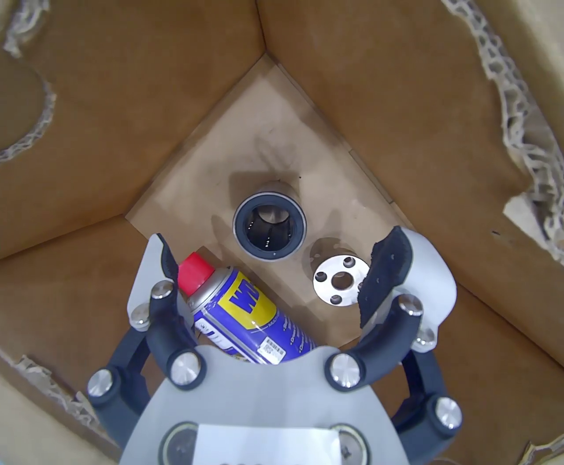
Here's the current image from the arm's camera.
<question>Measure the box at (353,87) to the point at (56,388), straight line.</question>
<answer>~22.9 cm.</answer>
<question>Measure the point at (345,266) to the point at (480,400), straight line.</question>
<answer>~13.5 cm.</answer>
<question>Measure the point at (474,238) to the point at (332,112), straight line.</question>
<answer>~12.8 cm.</answer>
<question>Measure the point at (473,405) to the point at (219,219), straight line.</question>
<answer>~25.6 cm.</answer>
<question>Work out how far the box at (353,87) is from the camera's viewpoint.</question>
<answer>~10.4 cm.</answer>
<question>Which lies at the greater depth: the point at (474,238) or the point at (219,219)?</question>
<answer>The point at (219,219).</answer>
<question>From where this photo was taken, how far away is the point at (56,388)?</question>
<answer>~10.4 cm.</answer>
